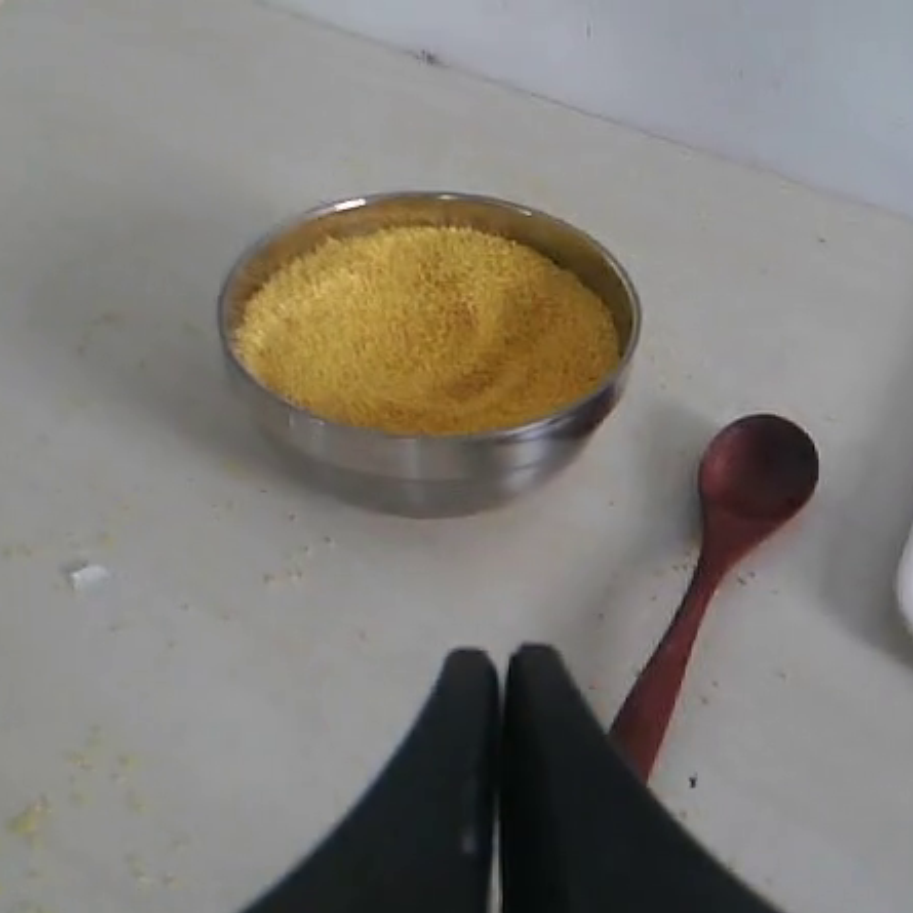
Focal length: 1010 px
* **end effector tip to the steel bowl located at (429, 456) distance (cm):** 17.6
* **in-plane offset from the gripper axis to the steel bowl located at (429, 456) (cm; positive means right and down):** -2.1, 3.2
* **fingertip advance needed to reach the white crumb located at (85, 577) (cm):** 18.9
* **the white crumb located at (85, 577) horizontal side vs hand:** left
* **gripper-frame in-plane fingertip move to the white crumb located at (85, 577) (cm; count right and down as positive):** -13.2, 7.9
